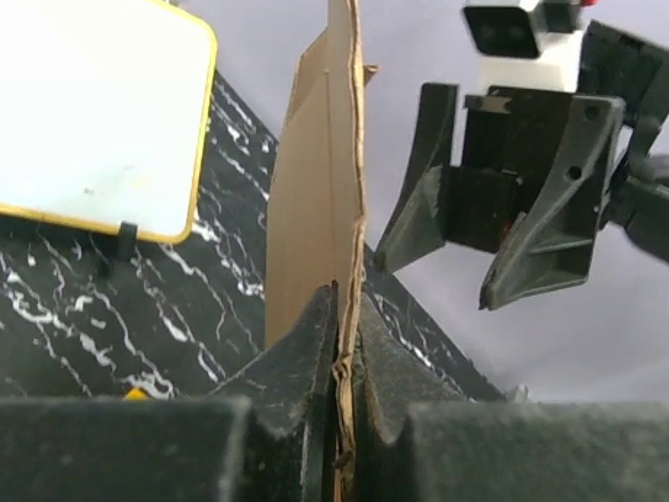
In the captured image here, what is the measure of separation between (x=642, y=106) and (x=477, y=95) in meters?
0.100

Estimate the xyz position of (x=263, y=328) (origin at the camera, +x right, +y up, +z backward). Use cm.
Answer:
(-6.7, -7.4, -55.3)

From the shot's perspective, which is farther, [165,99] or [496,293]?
[165,99]

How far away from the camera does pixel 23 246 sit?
436 mm

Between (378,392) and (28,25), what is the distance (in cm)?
45.5

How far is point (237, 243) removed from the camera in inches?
23.61

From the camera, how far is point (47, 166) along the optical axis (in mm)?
433

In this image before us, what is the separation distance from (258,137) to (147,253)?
0.948 ft

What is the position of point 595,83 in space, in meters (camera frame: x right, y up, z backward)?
(0.159, 0.102, -0.338)

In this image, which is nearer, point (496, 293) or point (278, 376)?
point (278, 376)

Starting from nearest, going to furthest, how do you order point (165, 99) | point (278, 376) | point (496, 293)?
point (278, 376), point (496, 293), point (165, 99)

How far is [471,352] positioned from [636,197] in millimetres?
471

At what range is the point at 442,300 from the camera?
0.796 m

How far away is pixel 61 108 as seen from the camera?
442 mm

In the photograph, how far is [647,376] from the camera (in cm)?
73.6

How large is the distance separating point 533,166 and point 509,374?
0.548 metres

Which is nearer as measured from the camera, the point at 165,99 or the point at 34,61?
the point at 34,61

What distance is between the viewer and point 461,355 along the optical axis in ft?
2.503

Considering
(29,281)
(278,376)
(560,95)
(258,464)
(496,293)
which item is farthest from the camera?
(29,281)

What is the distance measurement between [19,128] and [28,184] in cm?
4.1

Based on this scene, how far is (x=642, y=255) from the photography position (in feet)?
2.262

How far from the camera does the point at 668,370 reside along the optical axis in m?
0.722

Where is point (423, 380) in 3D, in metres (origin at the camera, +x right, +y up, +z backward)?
(0.014, -0.020, -0.087)
